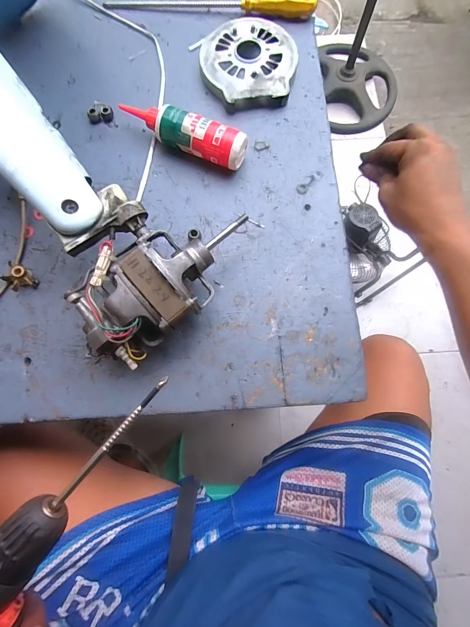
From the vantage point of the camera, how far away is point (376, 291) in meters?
1.012

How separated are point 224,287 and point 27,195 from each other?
0.203 m

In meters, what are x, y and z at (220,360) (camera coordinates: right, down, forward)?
(-0.015, 0.052, 0.347)

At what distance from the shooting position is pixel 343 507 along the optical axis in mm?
406

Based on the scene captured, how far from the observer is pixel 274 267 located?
0.371 meters

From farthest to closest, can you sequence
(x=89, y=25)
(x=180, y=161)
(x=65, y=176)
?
(x=89, y=25)
(x=180, y=161)
(x=65, y=176)

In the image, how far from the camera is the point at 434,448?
99.8 centimetres

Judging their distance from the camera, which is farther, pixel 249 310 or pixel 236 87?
pixel 236 87

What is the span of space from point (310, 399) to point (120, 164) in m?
0.362

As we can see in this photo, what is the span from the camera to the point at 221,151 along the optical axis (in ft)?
1.204

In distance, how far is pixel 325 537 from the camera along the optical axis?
1.273 feet

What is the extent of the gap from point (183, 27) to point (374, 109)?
133.9cm

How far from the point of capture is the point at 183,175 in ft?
1.297

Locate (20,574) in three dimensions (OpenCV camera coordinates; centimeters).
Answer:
(-15.0, 18.2, 22.2)

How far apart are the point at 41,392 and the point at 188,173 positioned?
30.3 cm

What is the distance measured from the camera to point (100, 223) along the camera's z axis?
294 mm

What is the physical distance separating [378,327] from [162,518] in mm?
865

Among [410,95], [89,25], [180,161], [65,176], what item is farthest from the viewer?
[410,95]

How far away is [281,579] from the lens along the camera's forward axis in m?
0.296

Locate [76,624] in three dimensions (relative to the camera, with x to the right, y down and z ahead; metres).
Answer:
(-0.184, 0.361, 0.368)

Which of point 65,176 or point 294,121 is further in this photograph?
point 294,121

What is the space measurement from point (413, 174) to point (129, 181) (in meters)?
0.322

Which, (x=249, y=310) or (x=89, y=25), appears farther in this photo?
(x=89, y=25)
